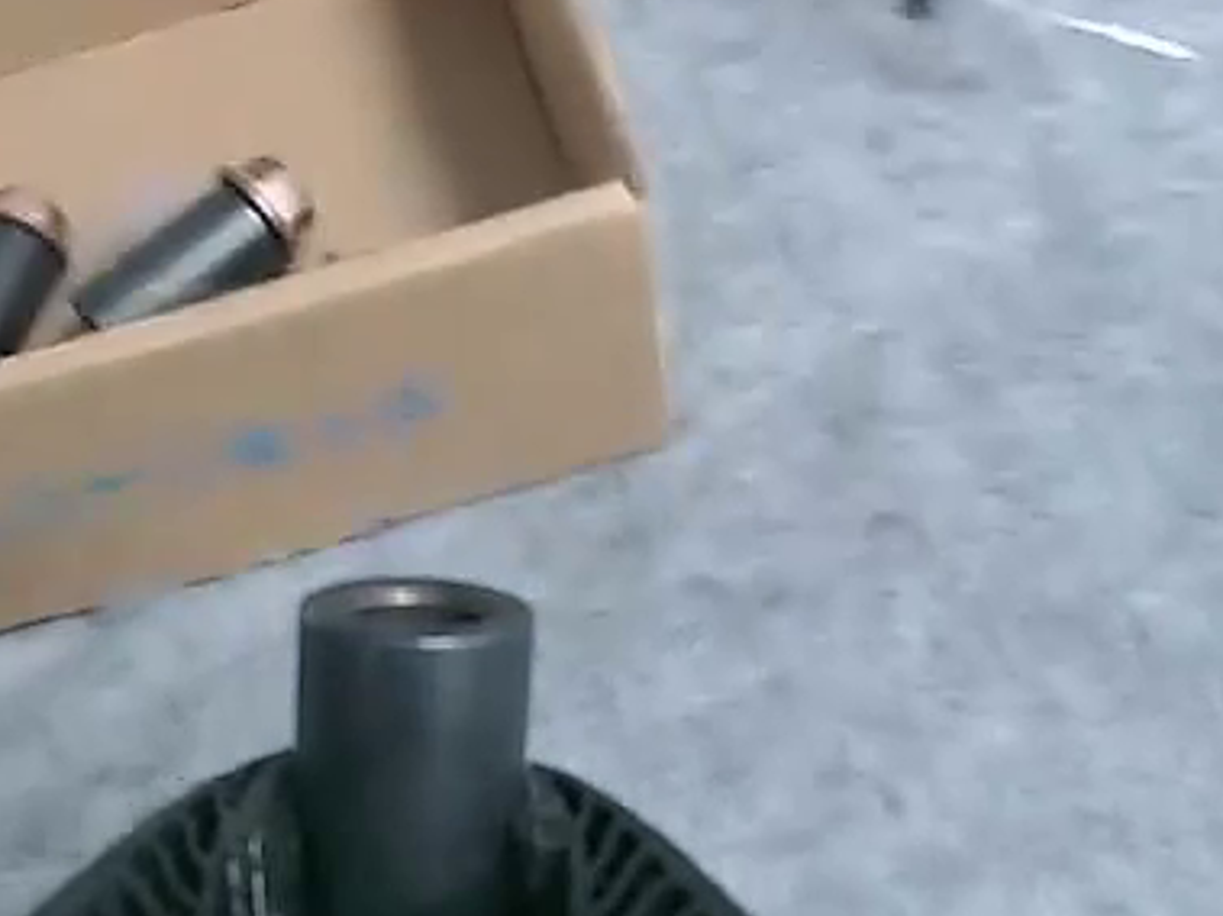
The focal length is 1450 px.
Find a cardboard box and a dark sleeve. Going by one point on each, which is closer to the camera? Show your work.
Cardboard box: at (153, 478), depth: about 20.8 cm
Dark sleeve: at (401, 798), depth: about 10.7 cm
Depths: 10.7 < 20.8
Closer to the camera: dark sleeve
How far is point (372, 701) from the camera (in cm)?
10.6
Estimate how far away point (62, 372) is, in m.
0.189
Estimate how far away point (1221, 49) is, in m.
0.248
